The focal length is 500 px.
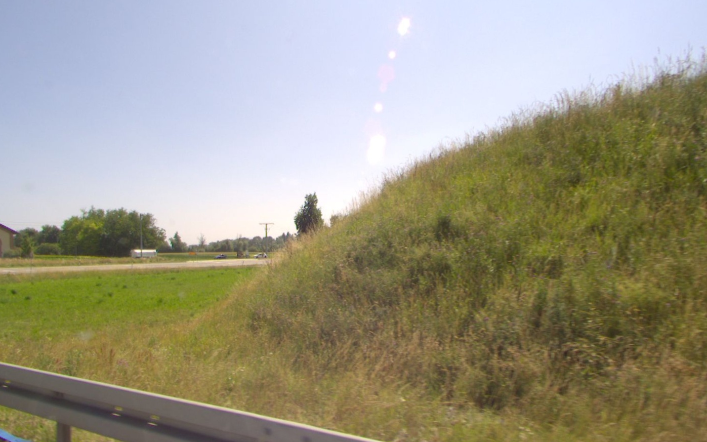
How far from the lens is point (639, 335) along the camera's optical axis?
640 cm

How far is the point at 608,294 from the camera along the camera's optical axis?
7.07m

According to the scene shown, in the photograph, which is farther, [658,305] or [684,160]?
[684,160]

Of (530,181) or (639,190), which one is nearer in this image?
(639,190)

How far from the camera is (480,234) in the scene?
9.85 meters

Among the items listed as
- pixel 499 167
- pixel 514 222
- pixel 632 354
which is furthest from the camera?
pixel 499 167

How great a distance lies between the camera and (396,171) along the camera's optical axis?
64.4 feet

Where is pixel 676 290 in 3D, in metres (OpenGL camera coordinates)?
(4.31, -0.90, -6.74)

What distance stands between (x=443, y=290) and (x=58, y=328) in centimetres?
2142

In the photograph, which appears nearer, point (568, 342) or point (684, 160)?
point (568, 342)

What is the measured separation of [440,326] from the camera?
8.60 metres

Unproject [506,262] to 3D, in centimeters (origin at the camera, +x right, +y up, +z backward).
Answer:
(279, -73, -911)

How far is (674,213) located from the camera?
7940 millimetres

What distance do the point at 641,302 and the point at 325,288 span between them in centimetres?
710

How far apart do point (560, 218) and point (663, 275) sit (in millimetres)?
2424

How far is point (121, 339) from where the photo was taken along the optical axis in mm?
18184

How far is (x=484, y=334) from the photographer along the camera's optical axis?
25.7 ft

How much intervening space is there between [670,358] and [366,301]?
556cm

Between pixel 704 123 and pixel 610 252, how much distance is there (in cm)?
331

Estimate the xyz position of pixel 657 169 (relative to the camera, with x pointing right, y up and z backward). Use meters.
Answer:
(5.30, 0.84, -8.97)

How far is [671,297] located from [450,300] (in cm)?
343

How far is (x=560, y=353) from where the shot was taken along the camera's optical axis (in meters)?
6.64

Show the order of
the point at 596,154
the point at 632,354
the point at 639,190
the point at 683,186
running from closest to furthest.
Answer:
the point at 632,354
the point at 683,186
the point at 639,190
the point at 596,154
